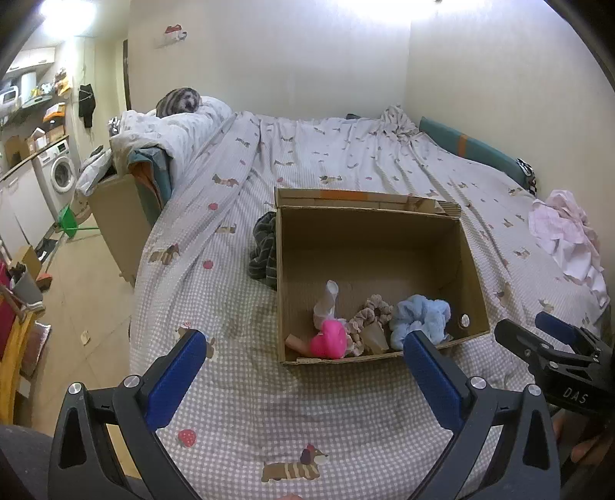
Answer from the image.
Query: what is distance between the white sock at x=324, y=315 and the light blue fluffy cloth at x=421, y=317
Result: 13.8 centimetres
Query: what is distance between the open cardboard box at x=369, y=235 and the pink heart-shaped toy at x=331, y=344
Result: 17.8 centimetres
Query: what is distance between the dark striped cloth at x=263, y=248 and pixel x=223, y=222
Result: 18.7 centimetres
